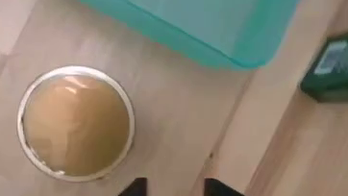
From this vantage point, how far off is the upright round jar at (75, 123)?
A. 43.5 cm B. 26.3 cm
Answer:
B
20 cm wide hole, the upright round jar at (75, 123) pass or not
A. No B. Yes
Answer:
B
